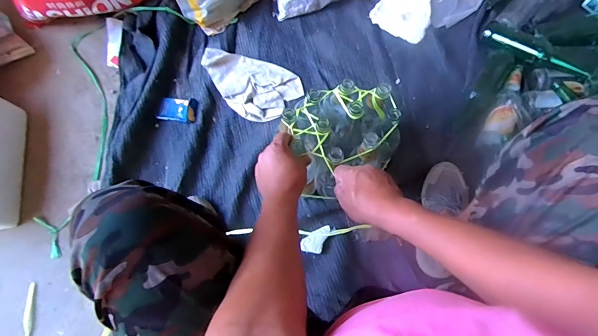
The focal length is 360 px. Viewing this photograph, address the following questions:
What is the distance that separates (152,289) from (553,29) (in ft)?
3.575

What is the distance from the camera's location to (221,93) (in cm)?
93.8

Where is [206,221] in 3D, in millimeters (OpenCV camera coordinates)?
(-118, 68, 464)

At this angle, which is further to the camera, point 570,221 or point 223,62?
point 223,62

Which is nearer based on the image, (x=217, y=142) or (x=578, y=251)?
(x=578, y=251)

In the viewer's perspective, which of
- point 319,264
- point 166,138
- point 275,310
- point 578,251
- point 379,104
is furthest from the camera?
point 166,138

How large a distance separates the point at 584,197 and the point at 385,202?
0.219 m

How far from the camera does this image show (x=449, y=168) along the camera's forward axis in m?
0.873

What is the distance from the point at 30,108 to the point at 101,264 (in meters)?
0.861

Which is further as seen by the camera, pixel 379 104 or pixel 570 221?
pixel 379 104

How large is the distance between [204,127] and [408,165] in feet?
1.724

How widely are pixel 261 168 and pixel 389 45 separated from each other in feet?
2.008

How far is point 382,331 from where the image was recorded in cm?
30.6

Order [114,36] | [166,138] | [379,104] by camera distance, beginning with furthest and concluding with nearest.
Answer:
[114,36] → [166,138] → [379,104]

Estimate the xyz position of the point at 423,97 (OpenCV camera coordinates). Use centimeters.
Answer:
(32.8, -18.7, 94.1)

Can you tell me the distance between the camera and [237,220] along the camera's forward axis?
34.21 inches

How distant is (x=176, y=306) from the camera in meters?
0.357

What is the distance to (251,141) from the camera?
91.8 cm

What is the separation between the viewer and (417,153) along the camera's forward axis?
0.905 metres

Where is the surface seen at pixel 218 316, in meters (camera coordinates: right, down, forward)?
(-0.076, 0.139, 0.348)

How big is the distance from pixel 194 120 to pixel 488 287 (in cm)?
75.0

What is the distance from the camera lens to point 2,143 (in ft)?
2.800

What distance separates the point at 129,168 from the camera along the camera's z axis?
887mm
